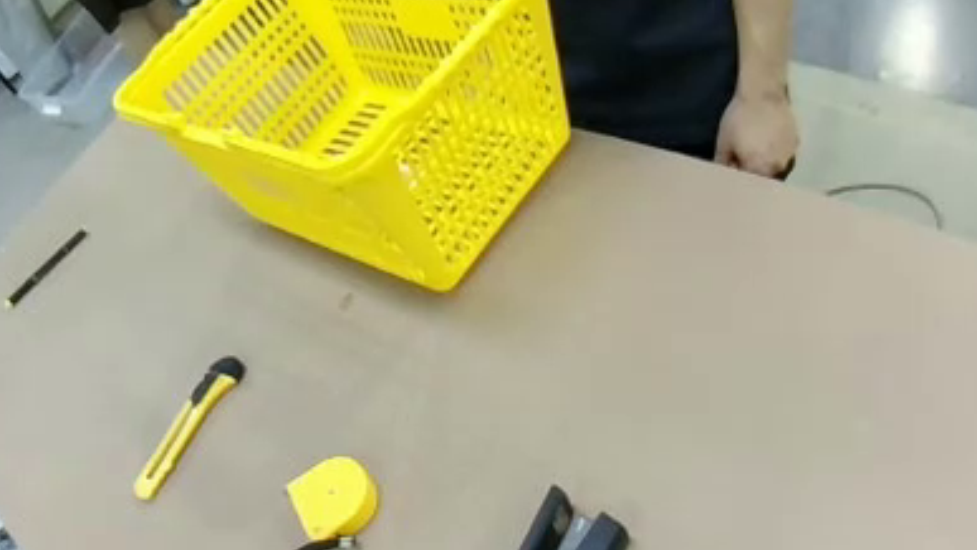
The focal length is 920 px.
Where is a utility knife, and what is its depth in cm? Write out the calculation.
Location: (185, 425)
Opposite edges: (136, 494), (237, 358)
Apparent size = sqrt((237 - 136)^2 + (494 - 358)^2) = 169 px
Actual size ≈ 14.6 cm
Distance = focal length * actual size / apparent size = 920 * 14.6 / 169 = 79.5 cm
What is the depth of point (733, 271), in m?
0.633
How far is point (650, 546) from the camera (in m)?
0.540
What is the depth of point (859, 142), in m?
1.798
